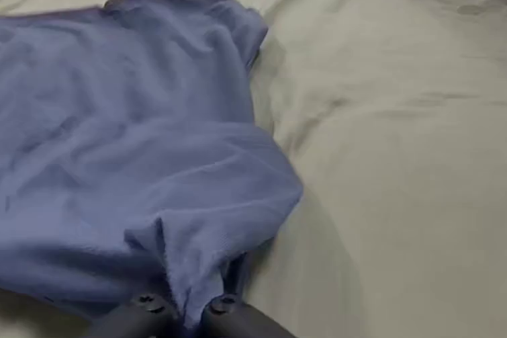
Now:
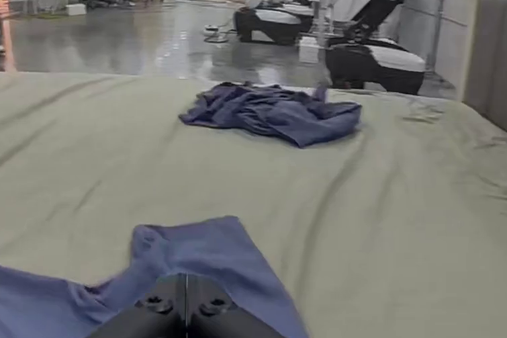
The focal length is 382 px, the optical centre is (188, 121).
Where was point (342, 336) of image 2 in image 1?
[298, 62]
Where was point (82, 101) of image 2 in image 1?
out of view
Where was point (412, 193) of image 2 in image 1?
[370, 2]
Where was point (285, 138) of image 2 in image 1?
out of view
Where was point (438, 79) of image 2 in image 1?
out of view
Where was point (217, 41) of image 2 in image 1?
out of view
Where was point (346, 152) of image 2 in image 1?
out of view
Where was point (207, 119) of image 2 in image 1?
out of view
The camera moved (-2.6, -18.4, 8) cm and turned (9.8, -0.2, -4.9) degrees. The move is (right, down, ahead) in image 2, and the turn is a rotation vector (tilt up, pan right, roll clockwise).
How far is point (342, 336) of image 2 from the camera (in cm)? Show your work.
Same point in image 1: (298, 62)
Lens distortion: too large to triangulate
Estimated depth ~ 30.0 cm
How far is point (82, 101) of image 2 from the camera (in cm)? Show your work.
Same point in image 1: out of view, so can't triangulate
Estimated depth ~ 88.3 cm
